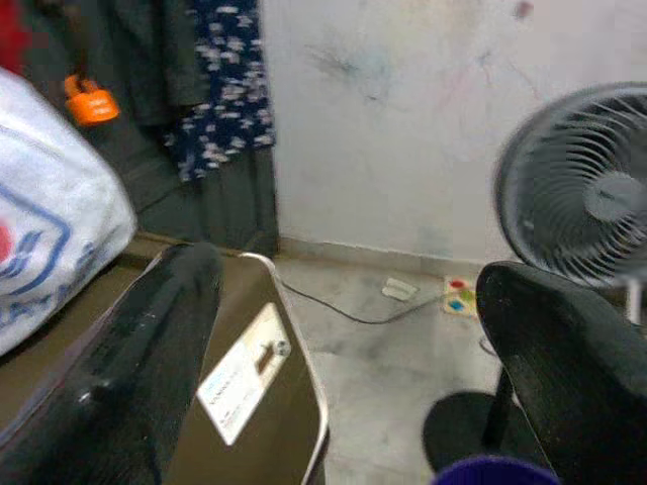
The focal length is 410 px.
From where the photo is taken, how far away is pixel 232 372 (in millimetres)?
289

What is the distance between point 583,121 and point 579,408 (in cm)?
55.6

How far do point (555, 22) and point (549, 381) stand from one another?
128.4 centimetres

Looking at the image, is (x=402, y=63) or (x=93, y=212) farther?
(x=402, y=63)

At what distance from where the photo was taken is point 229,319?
0.976 feet

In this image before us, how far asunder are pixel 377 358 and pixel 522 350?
1.11 m

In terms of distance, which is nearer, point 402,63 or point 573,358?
point 573,358

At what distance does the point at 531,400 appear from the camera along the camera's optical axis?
8.1cm

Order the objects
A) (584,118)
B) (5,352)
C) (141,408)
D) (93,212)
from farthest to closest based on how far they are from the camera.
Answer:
(584,118), (93,212), (5,352), (141,408)

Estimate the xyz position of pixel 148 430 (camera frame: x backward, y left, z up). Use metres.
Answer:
(-0.064, 0.028, -0.030)

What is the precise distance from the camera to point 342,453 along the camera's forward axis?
2.988 ft

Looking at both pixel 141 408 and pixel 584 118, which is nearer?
pixel 141 408

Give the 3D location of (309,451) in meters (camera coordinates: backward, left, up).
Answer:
(-0.384, 0.014, -0.197)

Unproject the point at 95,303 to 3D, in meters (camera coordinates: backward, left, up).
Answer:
(-0.327, 0.186, -0.049)

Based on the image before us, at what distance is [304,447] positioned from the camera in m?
0.38

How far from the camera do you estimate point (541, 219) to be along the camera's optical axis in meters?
0.56

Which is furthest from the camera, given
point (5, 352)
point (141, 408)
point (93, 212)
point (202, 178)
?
point (202, 178)

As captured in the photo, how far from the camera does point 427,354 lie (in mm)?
1153

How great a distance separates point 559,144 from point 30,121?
57.0 cm

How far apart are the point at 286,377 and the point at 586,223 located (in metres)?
0.46

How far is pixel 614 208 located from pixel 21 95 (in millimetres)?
656

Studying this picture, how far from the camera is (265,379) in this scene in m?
0.32

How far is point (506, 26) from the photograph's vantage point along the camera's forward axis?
1.09m
